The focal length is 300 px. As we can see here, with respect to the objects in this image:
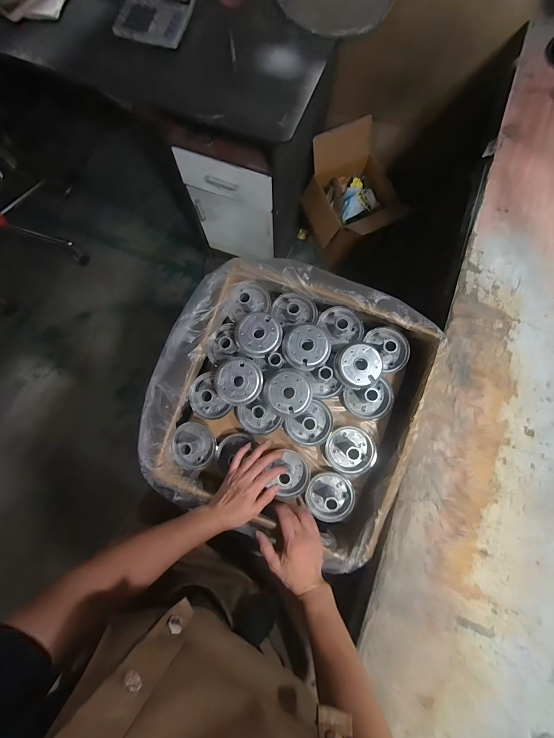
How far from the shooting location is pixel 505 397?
579 millimetres

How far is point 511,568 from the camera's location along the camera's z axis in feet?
1.706

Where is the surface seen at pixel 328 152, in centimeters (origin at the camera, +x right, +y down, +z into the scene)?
(20.3, -86.0, 119.9)

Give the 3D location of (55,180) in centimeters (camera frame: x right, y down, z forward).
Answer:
(-104.0, -88.4, 141.6)

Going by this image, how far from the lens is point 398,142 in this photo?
1166 millimetres

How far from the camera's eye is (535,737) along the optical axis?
480mm

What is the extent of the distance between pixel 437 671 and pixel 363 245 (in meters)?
1.353

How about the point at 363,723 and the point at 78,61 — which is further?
the point at 78,61

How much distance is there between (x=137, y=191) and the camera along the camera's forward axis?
1.467 m

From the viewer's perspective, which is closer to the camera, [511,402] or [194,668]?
[194,668]

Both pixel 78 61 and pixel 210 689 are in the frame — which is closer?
pixel 210 689

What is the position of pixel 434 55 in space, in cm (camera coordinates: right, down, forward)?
(49.7, -99.1, 95.4)

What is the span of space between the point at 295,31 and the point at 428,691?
136.4 centimetres

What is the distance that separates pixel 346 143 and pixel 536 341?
1040 millimetres

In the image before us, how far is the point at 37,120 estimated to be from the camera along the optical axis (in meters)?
1.315

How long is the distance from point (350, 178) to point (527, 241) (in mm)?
775

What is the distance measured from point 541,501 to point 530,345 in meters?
0.291

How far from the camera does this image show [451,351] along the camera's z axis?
0.592 m

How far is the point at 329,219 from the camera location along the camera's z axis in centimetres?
116.8

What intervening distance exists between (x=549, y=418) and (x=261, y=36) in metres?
1.053

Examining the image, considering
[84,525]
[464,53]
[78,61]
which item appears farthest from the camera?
[84,525]

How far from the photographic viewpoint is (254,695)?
26.2cm

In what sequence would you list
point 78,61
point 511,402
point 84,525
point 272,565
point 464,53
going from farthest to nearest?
point 84,525 → point 464,53 → point 78,61 → point 511,402 → point 272,565
